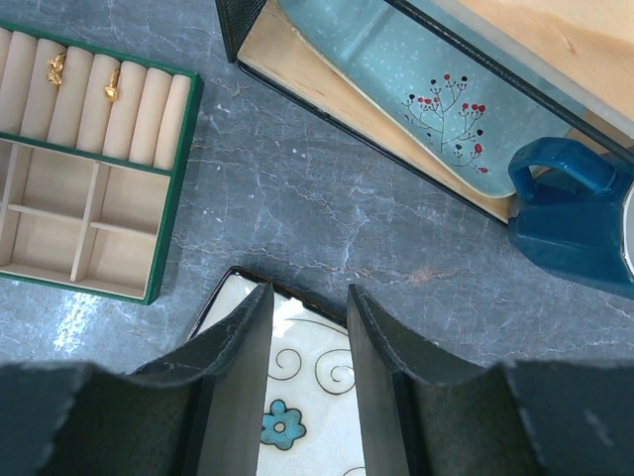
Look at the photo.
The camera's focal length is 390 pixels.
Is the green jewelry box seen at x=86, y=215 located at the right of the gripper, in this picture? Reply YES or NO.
NO

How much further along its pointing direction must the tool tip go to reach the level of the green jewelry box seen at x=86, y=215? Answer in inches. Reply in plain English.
I'd say 3.6 in.

